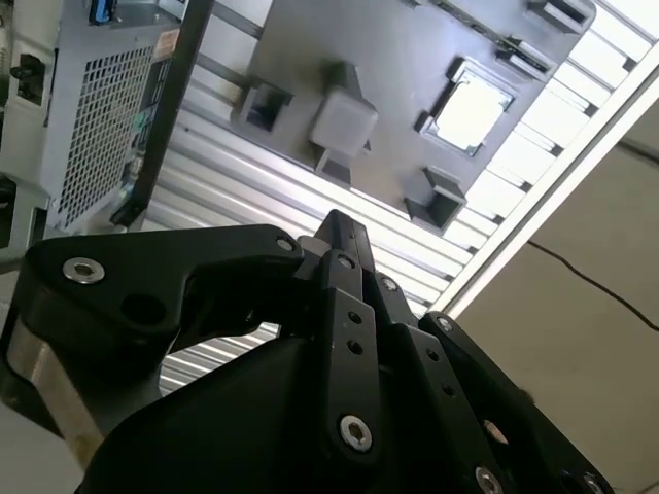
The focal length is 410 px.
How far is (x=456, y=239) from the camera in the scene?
16.20 inches

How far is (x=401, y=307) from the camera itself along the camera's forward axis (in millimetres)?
113

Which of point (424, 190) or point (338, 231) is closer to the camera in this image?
point (338, 231)

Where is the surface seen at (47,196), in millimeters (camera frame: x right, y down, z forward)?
(-150, -27, 214)

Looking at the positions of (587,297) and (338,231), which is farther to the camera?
(587,297)

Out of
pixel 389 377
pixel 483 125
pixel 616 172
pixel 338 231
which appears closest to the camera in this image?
pixel 389 377

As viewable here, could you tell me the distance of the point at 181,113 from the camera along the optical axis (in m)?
0.347

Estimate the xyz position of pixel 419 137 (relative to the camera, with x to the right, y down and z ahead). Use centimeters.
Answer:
(7.8, -9.4, 34.9)

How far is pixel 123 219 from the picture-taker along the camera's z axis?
0.342m

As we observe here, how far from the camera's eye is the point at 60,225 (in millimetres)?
244

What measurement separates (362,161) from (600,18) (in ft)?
0.688

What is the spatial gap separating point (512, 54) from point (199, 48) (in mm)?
233

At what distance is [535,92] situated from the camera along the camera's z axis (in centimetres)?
32.8

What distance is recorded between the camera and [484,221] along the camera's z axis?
1.312 feet

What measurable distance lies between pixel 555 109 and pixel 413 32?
141mm

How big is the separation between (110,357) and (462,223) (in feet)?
1.242

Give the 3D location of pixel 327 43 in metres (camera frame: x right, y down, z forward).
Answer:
(-0.001, -0.156, 0.312)

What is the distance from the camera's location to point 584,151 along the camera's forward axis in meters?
0.365

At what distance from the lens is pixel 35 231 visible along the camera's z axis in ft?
0.744

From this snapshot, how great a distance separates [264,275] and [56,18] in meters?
0.146

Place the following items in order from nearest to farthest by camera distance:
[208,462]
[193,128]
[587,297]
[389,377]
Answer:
[208,462]
[389,377]
[193,128]
[587,297]

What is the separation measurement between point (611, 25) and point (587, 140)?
9.0 cm

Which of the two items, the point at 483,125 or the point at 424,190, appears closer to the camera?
the point at 483,125
